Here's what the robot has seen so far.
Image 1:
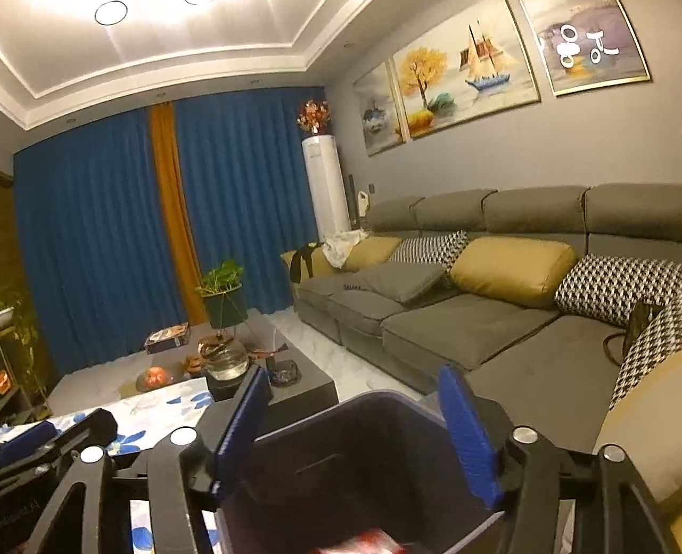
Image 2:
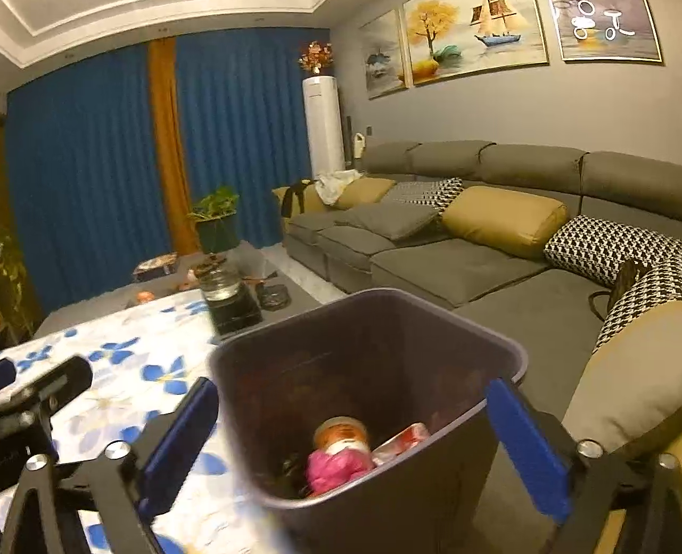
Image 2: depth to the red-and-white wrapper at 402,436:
36 cm
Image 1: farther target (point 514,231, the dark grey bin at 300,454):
Point 514,231
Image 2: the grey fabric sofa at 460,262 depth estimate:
133 cm
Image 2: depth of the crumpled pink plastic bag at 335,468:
30 cm
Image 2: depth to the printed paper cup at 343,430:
36 cm
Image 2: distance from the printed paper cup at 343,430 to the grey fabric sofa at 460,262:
111 cm
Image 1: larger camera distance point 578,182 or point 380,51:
Point 380,51
